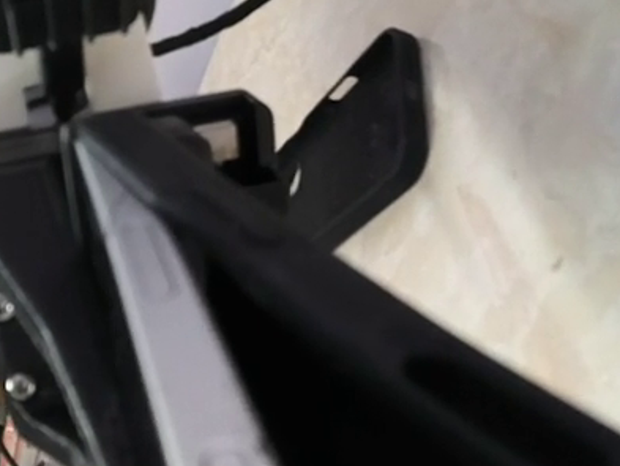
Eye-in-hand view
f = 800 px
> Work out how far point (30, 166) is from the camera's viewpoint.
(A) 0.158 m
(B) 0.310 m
A
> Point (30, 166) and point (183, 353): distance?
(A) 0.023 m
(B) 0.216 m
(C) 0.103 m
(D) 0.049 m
C
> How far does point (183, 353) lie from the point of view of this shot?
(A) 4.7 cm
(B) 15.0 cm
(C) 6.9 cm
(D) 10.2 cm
C
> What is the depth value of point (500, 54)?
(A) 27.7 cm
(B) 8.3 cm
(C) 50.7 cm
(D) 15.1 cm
A
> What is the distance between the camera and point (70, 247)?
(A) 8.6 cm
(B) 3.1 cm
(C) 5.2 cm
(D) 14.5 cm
D
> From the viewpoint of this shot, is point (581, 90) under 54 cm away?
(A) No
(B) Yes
B
